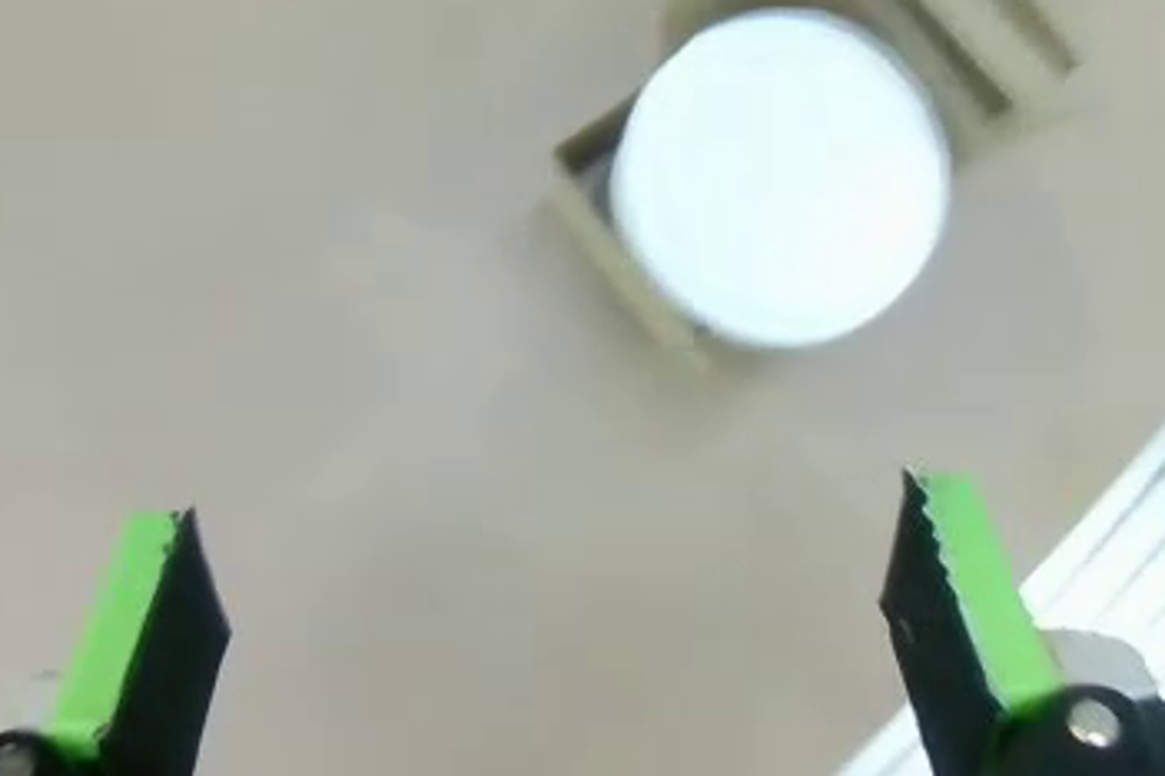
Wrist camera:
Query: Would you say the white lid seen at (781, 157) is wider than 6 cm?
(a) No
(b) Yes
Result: (b)
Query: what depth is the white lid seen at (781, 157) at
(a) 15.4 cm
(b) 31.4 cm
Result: (b)
